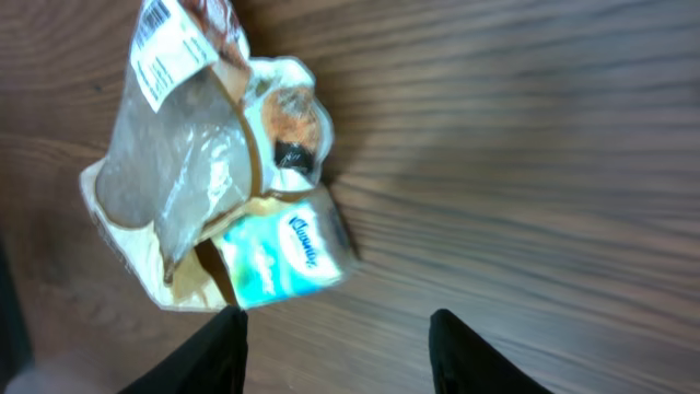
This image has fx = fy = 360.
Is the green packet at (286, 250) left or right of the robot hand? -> My answer: left.
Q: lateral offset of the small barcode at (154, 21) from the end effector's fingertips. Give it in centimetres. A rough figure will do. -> From here, 9 centimetres left.
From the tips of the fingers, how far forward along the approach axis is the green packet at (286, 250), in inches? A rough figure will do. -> About 3 inches along the axis.
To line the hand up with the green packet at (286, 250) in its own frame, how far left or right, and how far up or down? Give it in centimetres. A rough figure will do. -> It's 3 centimetres left and 3 centimetres down in the gripper's frame.
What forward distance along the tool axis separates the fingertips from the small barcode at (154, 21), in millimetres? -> About 108 millimetres, forward only.
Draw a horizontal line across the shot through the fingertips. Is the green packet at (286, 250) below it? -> No.
